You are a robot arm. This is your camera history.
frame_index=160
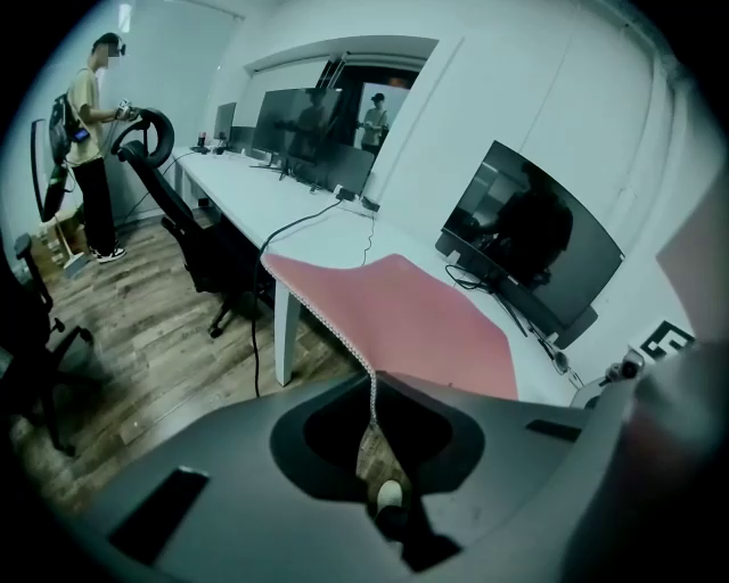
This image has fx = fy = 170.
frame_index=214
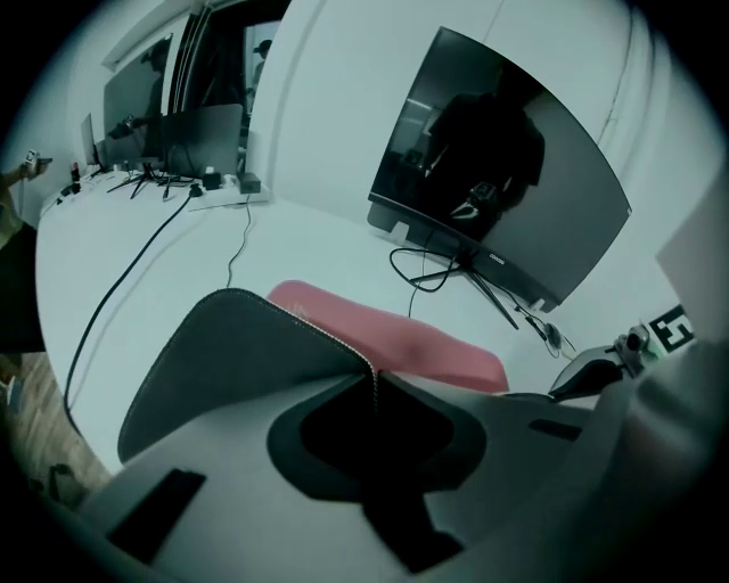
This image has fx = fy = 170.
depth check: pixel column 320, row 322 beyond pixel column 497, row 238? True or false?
False
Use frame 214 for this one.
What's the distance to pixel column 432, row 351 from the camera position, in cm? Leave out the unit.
23.2
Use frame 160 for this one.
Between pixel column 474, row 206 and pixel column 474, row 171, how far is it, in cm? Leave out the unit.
26.0
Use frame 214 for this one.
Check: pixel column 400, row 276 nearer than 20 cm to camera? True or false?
False
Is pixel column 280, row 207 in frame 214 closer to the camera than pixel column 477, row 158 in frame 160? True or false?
True
